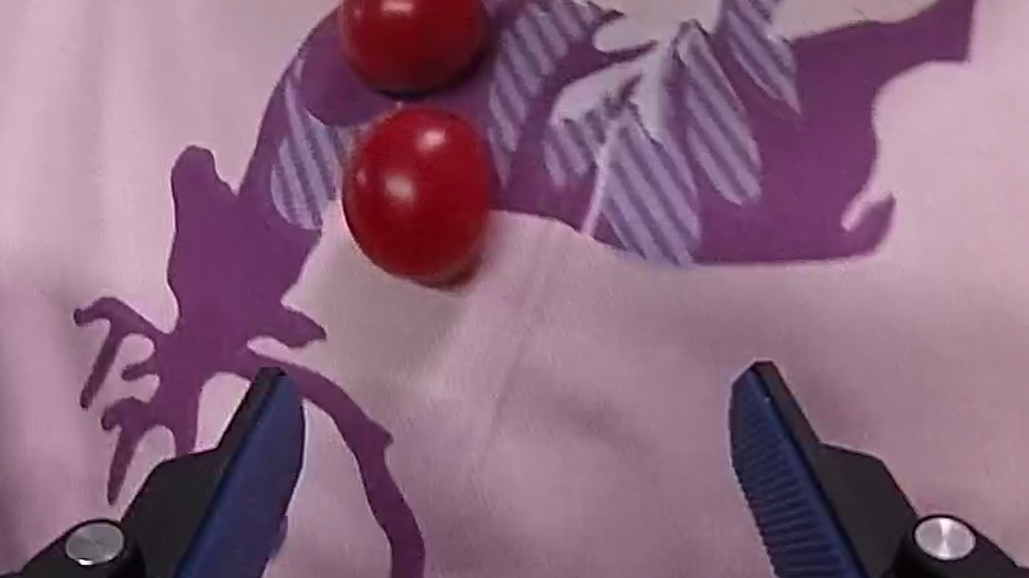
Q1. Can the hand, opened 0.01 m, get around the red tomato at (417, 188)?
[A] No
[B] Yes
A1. A

